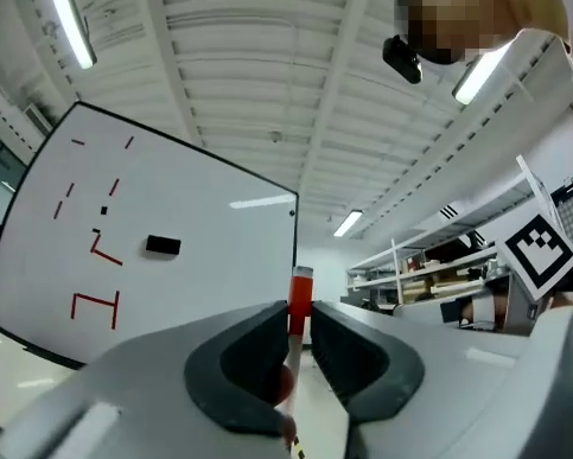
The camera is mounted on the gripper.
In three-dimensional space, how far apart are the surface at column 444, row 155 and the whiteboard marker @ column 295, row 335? 9.5 ft
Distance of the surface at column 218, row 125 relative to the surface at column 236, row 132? 0.8 ft
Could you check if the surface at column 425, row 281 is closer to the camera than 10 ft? yes
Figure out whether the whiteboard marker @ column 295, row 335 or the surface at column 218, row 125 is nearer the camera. the whiteboard marker @ column 295, row 335
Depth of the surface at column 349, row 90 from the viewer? 4.7 ft
